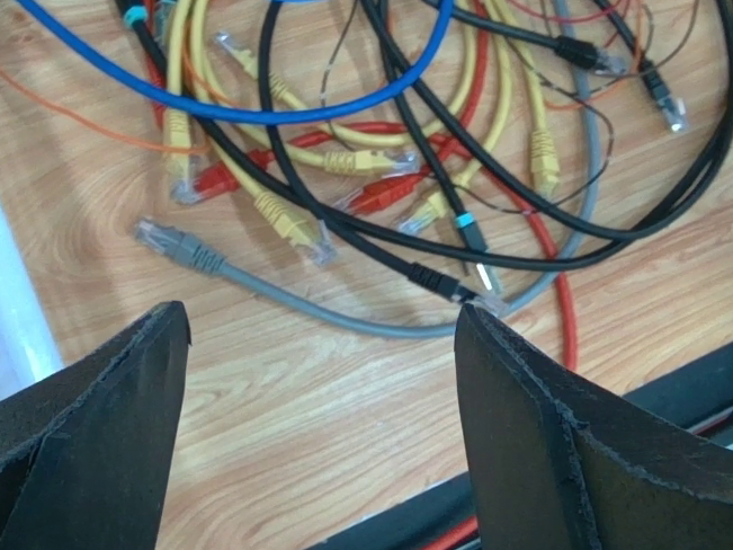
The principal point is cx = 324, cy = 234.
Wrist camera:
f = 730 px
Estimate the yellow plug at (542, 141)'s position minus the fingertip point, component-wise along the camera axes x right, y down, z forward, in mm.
(115, -68, 236)
